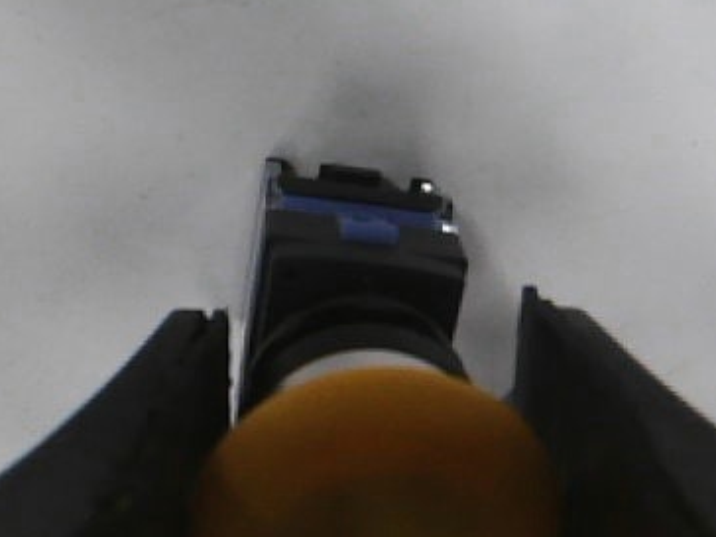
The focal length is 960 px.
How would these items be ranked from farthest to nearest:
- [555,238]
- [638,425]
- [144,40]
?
[555,238], [144,40], [638,425]

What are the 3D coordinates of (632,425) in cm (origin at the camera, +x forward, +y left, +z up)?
(9.4, -2.6, -1.5)

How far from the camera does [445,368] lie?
0.12 m

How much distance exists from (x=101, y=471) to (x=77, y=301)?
8.8 centimetres

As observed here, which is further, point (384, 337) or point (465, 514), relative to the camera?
point (384, 337)

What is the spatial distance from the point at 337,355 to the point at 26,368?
0.08m

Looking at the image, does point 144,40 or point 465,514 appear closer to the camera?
point 465,514

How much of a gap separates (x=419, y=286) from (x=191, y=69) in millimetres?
53

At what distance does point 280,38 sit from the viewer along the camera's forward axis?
0.508 ft

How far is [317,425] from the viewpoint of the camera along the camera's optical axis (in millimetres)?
99

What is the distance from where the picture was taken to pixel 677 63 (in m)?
0.17

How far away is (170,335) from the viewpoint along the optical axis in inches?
4.58

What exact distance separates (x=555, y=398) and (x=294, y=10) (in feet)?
0.25

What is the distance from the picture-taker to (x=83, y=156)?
0.517 feet

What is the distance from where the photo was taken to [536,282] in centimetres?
18.2

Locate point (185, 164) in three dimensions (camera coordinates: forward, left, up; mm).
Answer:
(161, 29, 17)

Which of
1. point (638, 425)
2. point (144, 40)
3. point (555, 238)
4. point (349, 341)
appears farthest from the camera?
point (555, 238)

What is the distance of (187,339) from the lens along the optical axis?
11.5cm

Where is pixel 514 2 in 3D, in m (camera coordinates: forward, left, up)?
(0.159, -0.026, 0.045)

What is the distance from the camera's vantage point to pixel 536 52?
163 millimetres

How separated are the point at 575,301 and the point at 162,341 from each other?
95mm

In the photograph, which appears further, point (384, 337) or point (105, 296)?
point (105, 296)

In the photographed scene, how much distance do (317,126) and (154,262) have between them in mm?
37
